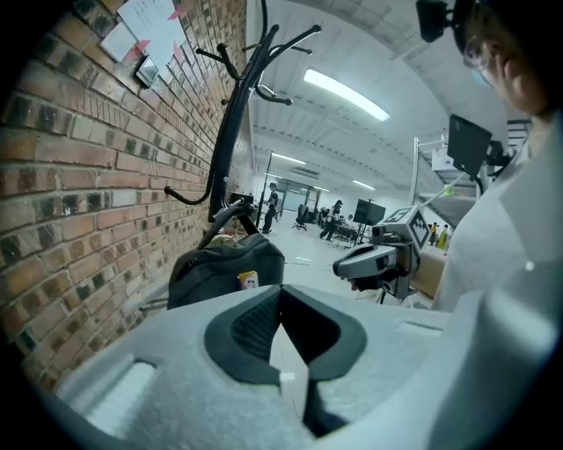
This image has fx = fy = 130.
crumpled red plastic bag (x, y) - can't see any crumpled red plastic bag
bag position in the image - x=225, y=268
